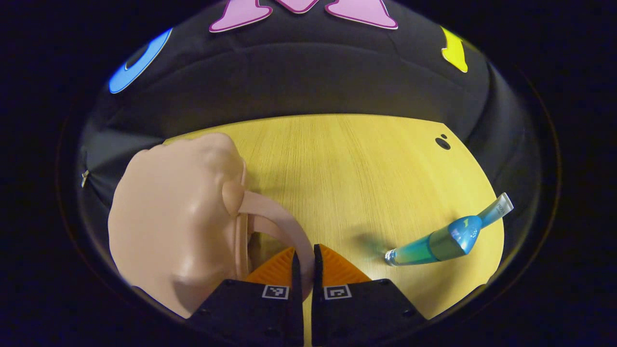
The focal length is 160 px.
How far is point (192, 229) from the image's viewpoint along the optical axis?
0.09 m

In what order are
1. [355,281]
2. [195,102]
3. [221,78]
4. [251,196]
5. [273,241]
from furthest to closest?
[195,102]
[221,78]
[273,241]
[251,196]
[355,281]

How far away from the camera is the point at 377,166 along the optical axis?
30.0cm

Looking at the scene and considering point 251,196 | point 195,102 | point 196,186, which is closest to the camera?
point 196,186

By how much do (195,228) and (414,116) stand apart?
1.938 feet

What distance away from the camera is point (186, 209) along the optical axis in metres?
0.09

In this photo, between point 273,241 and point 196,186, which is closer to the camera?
point 196,186

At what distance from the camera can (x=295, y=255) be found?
11.7 cm

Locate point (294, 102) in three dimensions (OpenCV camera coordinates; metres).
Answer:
(-0.045, -0.216, 0.356)

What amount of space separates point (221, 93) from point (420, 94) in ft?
1.76

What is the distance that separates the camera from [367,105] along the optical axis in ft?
1.22

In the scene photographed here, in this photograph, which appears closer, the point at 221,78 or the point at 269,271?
the point at 269,271

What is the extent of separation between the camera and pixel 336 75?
0.903 feet

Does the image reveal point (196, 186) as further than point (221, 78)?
No

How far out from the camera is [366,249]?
201mm

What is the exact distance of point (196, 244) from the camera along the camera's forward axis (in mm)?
87

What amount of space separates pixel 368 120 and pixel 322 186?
284 millimetres

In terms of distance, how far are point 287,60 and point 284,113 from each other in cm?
18.5

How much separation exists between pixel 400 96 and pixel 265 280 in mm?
493

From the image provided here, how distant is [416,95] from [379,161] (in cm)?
27.4

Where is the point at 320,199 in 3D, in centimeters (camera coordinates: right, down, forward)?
(1.4, 4.3, 26.2)

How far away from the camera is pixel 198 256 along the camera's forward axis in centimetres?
8.3

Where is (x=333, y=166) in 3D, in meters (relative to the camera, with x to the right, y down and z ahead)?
(0.043, -0.022, 0.306)
